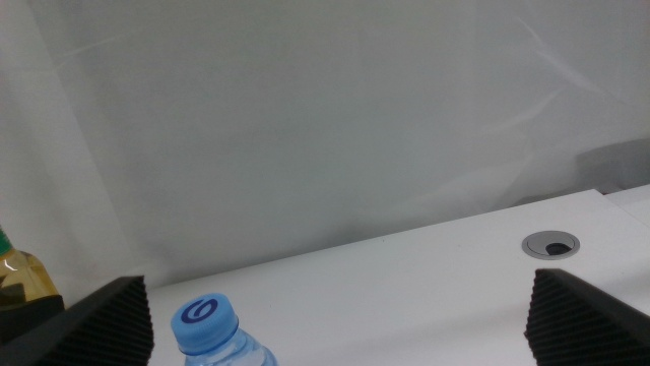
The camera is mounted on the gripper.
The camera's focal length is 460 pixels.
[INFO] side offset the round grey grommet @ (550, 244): Right: 229 millimetres.
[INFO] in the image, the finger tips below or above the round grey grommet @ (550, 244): Below.
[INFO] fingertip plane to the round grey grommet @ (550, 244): 334 millimetres.
